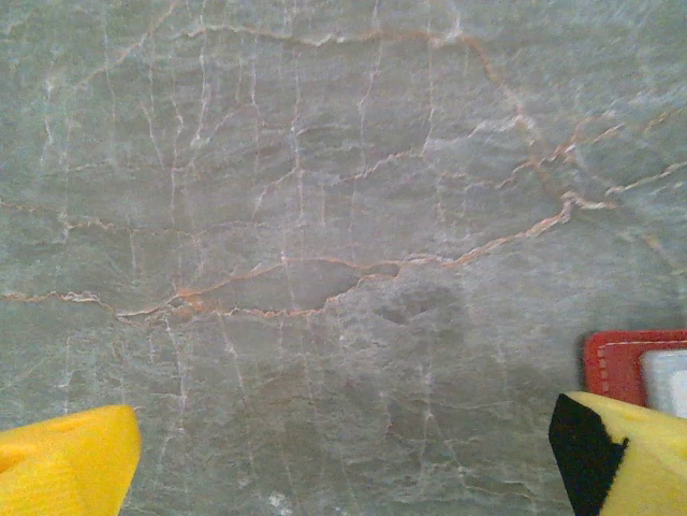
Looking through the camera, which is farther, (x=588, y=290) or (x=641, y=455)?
(x=588, y=290)

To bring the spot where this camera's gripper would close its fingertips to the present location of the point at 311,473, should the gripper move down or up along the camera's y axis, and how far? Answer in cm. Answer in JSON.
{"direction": "down", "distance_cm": 3.0}

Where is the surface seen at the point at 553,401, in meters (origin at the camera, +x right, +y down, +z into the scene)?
(0.061, 0.040, 0.118)

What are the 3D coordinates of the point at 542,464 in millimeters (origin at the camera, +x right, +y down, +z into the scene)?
(57, 57, 116)

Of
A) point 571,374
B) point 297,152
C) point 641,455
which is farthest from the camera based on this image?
point 297,152

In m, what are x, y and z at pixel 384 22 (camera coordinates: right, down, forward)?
(0.016, -0.081, 0.144)

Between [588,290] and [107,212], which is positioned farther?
[107,212]

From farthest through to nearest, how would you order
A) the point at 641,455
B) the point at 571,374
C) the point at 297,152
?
the point at 297,152
the point at 571,374
the point at 641,455

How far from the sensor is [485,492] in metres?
0.118

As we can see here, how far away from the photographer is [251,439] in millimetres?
131

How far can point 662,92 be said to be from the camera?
125mm

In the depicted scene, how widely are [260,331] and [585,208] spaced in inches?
4.17

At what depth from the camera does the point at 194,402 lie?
136mm

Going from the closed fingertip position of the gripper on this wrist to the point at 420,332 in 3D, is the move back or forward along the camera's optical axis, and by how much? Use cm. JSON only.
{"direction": "forward", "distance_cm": 3.3}

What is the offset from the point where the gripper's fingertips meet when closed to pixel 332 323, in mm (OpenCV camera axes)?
(-3, -15, 39)

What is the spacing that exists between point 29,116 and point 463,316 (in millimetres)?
179

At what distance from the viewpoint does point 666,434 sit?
0.228ft

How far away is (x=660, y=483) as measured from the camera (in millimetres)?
63

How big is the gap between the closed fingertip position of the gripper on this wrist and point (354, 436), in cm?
3.8

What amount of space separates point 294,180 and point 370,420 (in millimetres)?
80

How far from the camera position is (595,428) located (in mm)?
78

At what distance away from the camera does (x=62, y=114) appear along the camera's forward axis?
16.2cm

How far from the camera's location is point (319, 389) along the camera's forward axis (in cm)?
13.0

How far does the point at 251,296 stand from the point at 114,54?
111 mm

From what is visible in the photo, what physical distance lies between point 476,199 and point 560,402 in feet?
0.209
